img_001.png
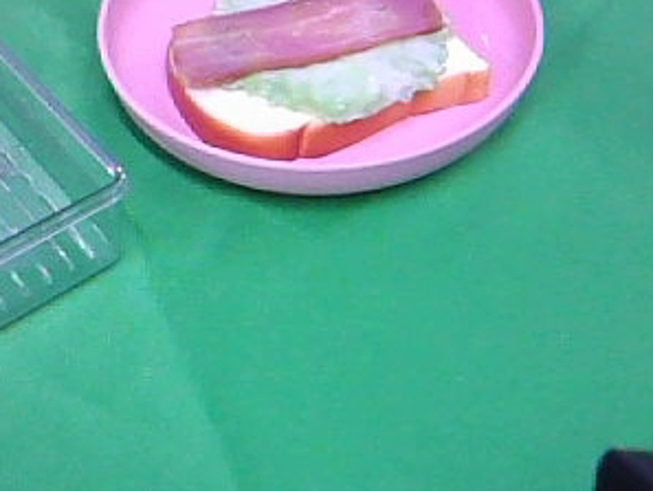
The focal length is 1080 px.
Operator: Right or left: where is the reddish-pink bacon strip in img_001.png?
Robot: left
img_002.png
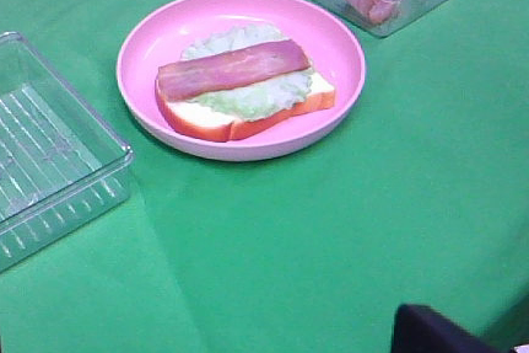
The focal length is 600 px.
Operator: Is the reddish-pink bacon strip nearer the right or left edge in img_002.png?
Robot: left
